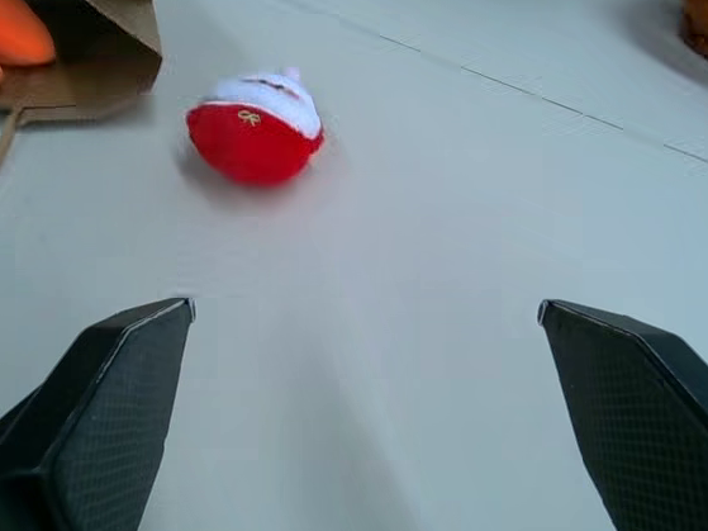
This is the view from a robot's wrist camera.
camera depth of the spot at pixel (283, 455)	14.3 cm
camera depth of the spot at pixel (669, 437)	6.5 cm
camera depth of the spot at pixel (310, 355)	16.7 cm
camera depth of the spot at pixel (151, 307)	9.2 cm
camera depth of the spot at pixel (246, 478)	13.6 cm
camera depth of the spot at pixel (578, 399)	8.9 cm
